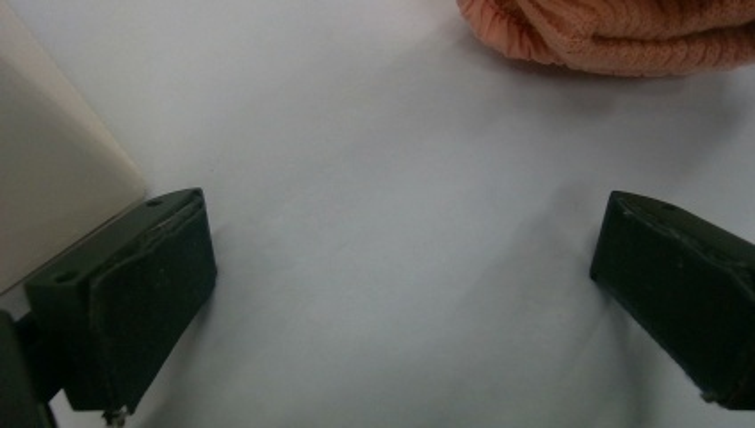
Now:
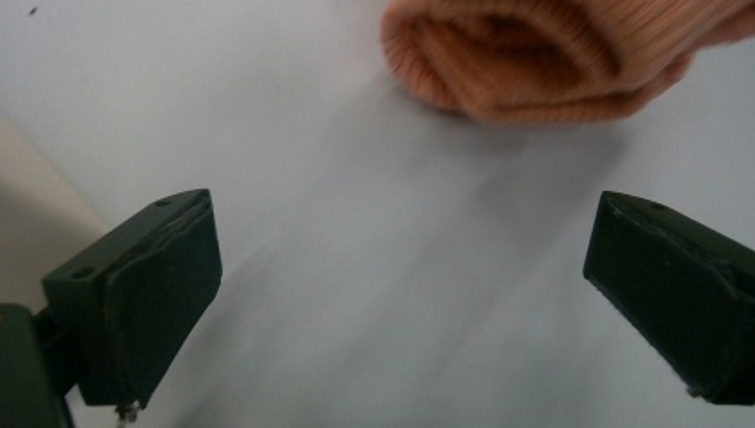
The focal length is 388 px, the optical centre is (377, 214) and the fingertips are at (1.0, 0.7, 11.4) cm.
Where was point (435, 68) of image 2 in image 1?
[515, 5]
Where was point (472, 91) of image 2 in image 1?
[567, 16]
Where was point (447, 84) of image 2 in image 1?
[530, 18]
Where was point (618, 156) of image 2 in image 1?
[730, 124]
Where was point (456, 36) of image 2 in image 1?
out of view
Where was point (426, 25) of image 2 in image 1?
out of view
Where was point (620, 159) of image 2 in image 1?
[733, 128]
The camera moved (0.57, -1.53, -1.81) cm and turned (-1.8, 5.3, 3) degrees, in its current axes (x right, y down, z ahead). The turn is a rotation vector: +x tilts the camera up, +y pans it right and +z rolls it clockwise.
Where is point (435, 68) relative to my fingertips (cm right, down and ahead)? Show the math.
Same point in image 1: (515, 5)
Lens distortion: small
Corrected for the turn = (515, 5) rotated by (1.8, -5.3, -3) degrees = (467, -11)
Shift in y = -11 - 68 = -79 px
Pixels from centre = -11 - 214 = -225 px
Depth = (focal length * move down - pixels from centre * move ahead) / shift = (388 * (-1.53) - (-225) * (-1.81)) / (-79) = (-593.64 - 407.25) / (-79) = -1000.89 / (-79) = 12.7 cm
Right of the camera = (x - centre x) * depth / focal length = (435 - 377) * 12.7 / 388 = 1.9 cm
Down from the camera = (y - centre y) * depth / focal length = (68 - 214) * 12.7 / 388 = -4.8 cm
Offset = (right, down, depth) - fingertips = (1.9, -4.8, 12.7) - (1.0, 0.7, 11.4) = (0.9, -5.5, 1.3) cm
Between the fingers? no
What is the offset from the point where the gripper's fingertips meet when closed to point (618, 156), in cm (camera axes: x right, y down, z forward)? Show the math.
Same point in image 1: (730, 124)
Lens distortion: small
Corrected for the turn = (730, 124) rotated by (1.8, -5.3, -3) degrees = (667, 102)
Shift in y = 102 - 156 = -54 px
Pixels from centre = 102 - 214 = -112 px
Depth = (focal length * move down - pixels from centre * move ahead) / shift = (388 * (-1.53) - (-112) * (-1.81)) / (-54) = (-593.64 - 202.72) / (-54) = -796.36 / (-54) = 14.7 cm
Right of the camera = (x - centre x) * depth / focal length = (618 - 377) * 14.7 / 388 = 9.1 cm
Down from the camera = (y - centre y) * depth / focal length = (156 - 214) * 14.7 / 388 = -2.2 cm
Offset = (right, down, depth) - fingertips = (9.1, -2.2, 14.7) - (1.0, 0.7, 11.4) = (8.1, -2.9, 3.3) cm
Between the fingers? no
